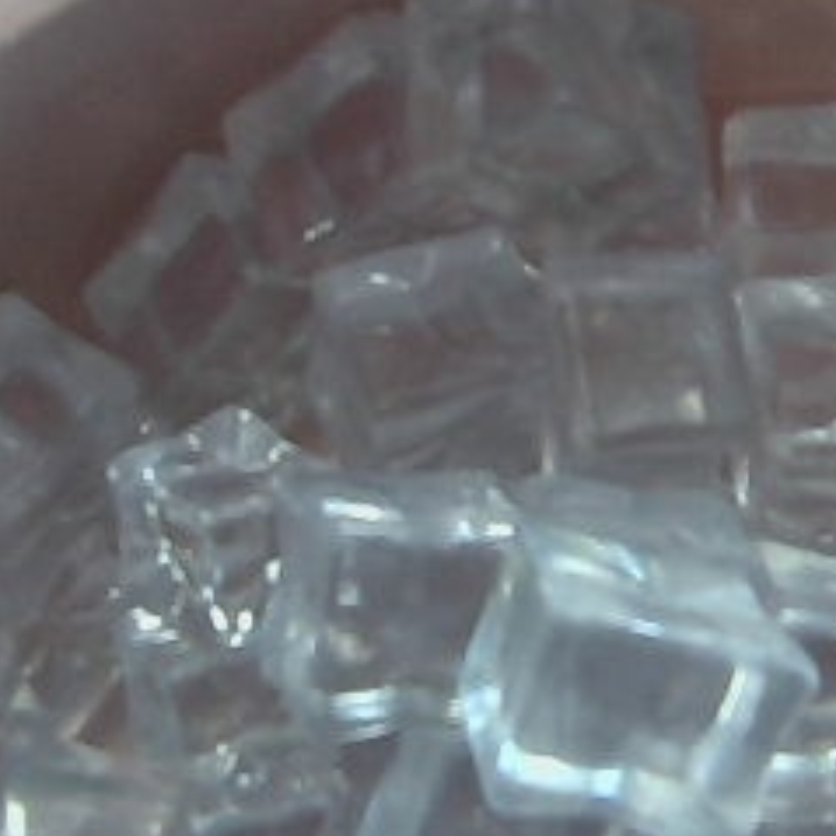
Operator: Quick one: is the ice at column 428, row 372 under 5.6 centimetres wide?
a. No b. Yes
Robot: b
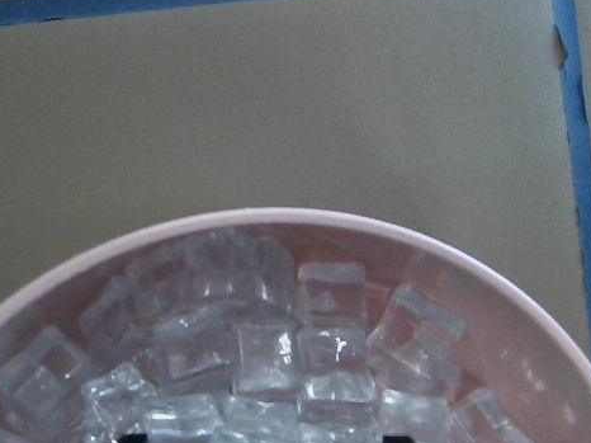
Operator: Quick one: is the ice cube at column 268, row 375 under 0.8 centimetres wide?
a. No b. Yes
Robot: a
